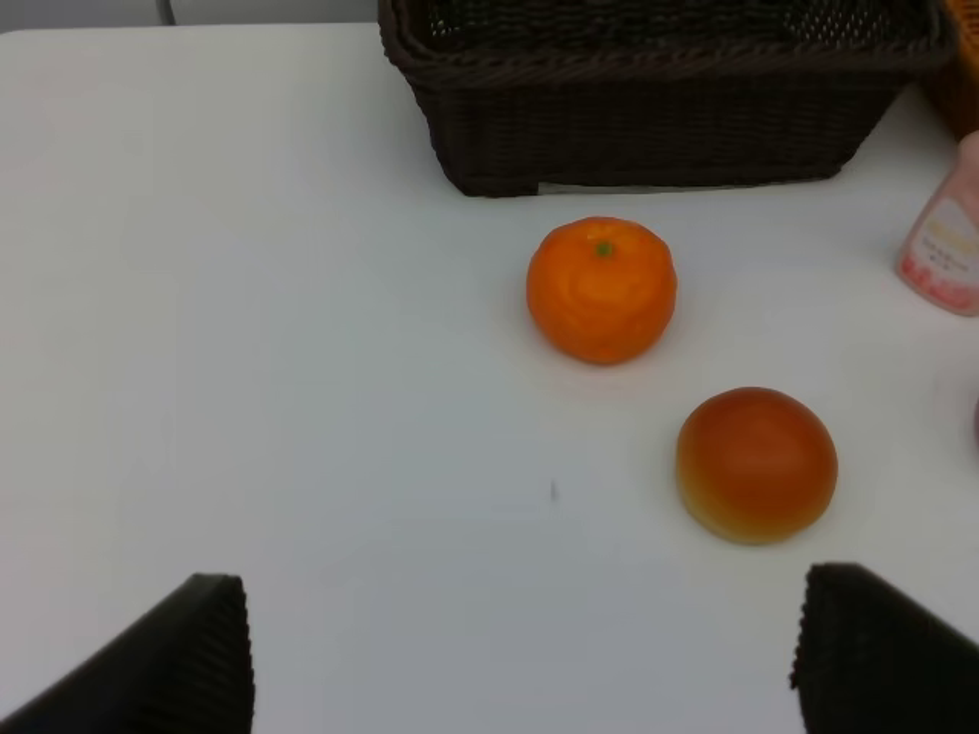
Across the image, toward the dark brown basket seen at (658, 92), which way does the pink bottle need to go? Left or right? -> left
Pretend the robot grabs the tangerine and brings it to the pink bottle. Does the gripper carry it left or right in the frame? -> right
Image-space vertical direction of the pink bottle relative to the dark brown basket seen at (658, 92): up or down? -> down
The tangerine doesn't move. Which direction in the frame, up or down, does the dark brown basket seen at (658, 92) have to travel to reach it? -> down
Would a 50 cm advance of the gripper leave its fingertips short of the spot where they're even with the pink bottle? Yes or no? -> no
